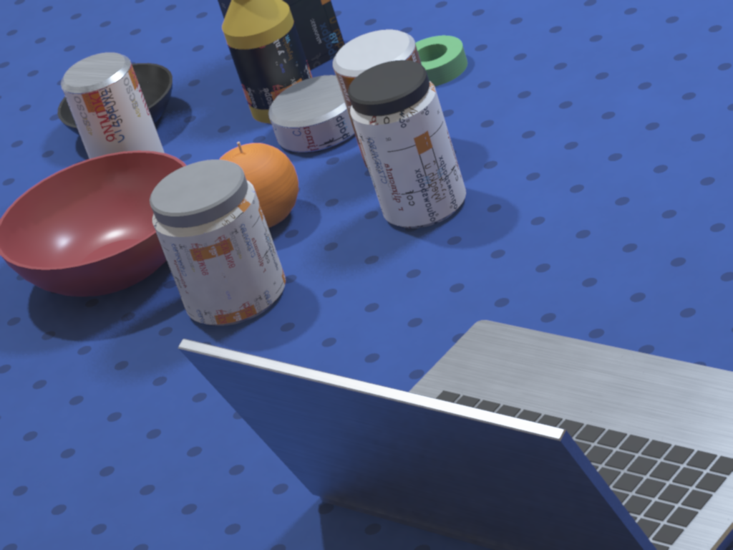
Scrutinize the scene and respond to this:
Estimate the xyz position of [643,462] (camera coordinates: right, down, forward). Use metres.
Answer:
(0.195, 0.132, 1.797)

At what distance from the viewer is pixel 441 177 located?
213.7cm

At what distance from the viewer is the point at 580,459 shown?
1.564m

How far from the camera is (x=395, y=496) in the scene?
1791 millimetres

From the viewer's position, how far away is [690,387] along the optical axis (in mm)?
1856

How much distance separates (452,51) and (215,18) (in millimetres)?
337

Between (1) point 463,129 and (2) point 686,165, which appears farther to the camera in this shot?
(1) point 463,129

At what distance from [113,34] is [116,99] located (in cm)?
36.7

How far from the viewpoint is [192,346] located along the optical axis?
68.44 inches

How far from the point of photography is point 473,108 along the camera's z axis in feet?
7.559

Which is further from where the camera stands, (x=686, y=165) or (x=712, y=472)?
(x=686, y=165)

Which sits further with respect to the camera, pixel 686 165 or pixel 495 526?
pixel 686 165

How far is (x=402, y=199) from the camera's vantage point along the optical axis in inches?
84.29

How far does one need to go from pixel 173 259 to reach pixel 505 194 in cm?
29.1

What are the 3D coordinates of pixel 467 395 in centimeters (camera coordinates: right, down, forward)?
(7.6, 9.1, 192.3)

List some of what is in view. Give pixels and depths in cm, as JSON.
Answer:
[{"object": "can", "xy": [109, 106], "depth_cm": 228.3}, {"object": "bowl", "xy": [89, 225], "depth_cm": 228.8}]

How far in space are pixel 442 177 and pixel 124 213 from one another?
318 mm

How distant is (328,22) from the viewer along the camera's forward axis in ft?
8.004
